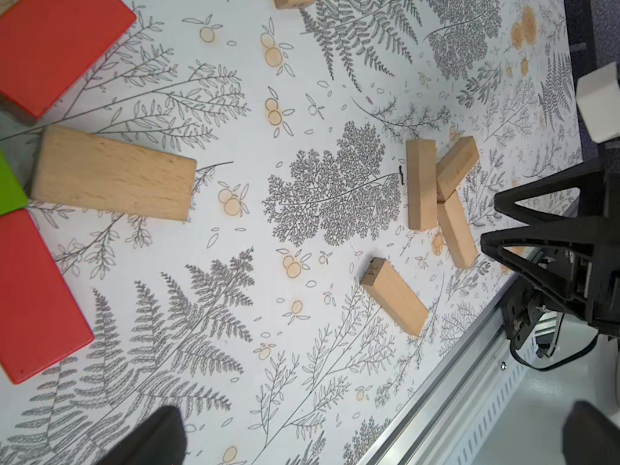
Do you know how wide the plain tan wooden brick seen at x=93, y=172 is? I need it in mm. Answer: The plain tan wooden brick seen at x=93, y=172: about 28 mm.
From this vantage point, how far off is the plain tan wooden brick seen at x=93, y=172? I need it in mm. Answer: Depth: 163 mm.
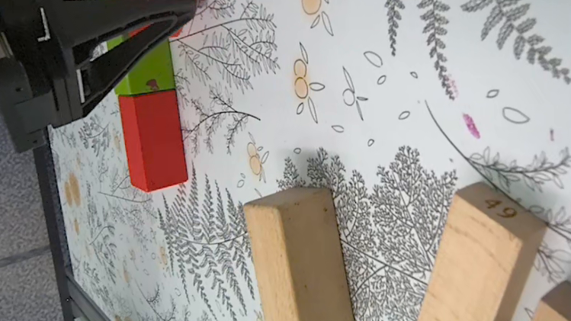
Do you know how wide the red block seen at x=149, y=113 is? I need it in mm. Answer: The red block seen at x=149, y=113: about 35 mm.
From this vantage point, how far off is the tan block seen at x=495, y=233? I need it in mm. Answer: Depth: 147 mm.
